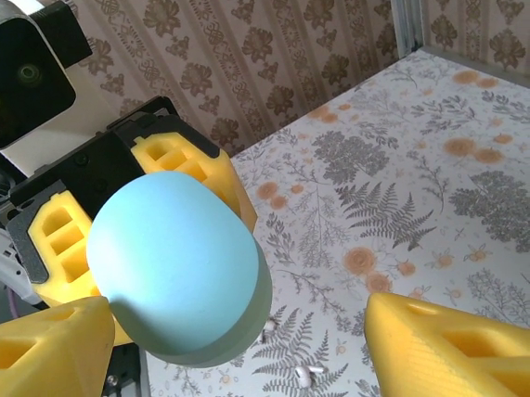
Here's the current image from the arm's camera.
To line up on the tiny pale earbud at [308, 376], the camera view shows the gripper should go down.
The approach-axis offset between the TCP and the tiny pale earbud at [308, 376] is 192 mm.
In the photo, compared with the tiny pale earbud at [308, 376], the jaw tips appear higher.
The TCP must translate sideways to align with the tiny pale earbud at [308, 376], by 80 mm to the right.
